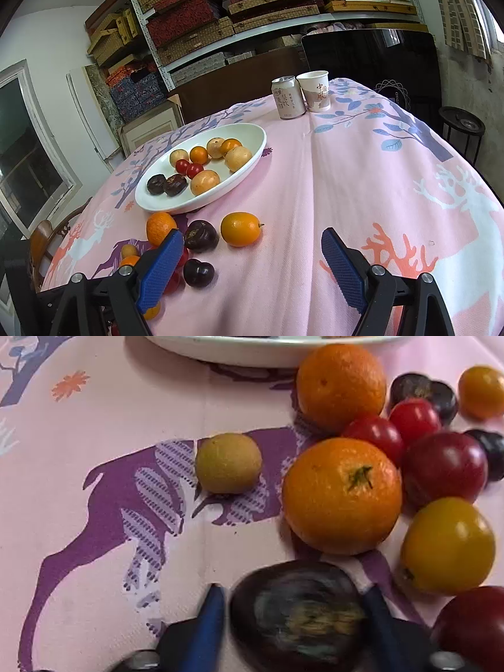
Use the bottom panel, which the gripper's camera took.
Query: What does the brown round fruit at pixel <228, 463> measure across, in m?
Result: Roughly 0.029 meters.
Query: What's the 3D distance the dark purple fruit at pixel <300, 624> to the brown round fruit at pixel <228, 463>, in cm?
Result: About 7.3 centimeters.
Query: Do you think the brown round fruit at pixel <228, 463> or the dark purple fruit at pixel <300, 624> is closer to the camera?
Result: The nearer one is the dark purple fruit.
